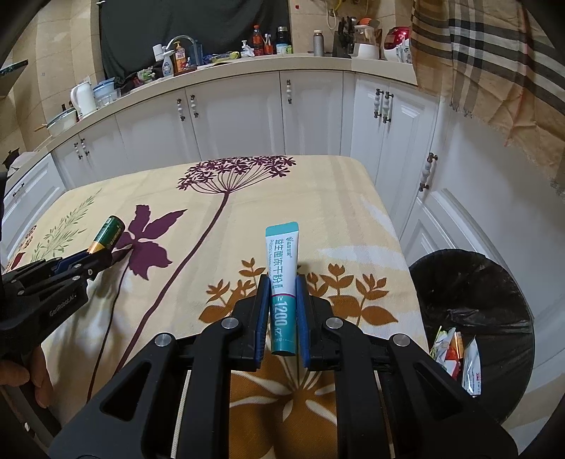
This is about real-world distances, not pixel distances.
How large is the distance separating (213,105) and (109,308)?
37.92 inches

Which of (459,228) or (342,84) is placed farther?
(342,84)

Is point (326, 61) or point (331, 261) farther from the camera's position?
point (326, 61)

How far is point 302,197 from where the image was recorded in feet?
0.765

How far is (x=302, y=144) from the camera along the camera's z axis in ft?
3.416

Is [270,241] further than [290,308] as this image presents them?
Yes

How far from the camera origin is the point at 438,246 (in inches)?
19.01

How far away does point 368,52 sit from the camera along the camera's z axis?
0.792 m

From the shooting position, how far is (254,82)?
80.1 centimetres

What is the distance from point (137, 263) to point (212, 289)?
9.4 cm

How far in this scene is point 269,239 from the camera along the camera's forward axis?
0.145 meters

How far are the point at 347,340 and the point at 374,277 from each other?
3.77 inches

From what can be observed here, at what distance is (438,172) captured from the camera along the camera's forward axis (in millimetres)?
445

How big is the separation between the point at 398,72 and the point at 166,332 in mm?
753

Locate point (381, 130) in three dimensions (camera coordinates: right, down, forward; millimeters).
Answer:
(367, -361, 698)

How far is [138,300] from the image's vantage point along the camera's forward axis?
14.9 centimetres

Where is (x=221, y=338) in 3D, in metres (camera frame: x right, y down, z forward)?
(-0.022, 0.040, 0.069)

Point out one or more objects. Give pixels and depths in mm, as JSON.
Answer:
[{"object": "flat teal-and-white sachet", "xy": [281, 279], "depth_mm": 119}, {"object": "trash bin", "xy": [434, 279], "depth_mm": 266}]
